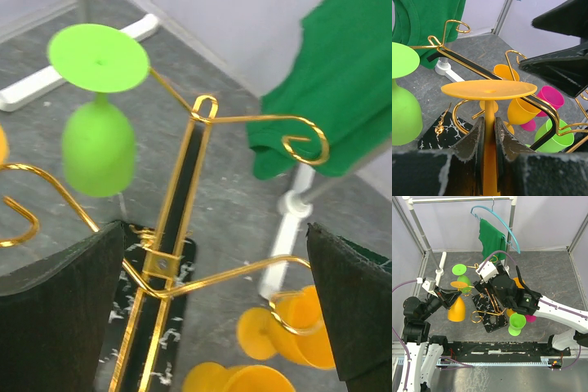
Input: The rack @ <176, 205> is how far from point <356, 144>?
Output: ~23.7 cm
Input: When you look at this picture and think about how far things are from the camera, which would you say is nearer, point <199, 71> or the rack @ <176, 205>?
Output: the rack @ <176, 205>
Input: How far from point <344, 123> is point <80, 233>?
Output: ~39.0 cm
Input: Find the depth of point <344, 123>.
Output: ~33.4 cm
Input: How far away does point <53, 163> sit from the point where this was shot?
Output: ~52.1 cm
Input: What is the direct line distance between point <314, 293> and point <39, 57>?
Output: ~61.2 cm
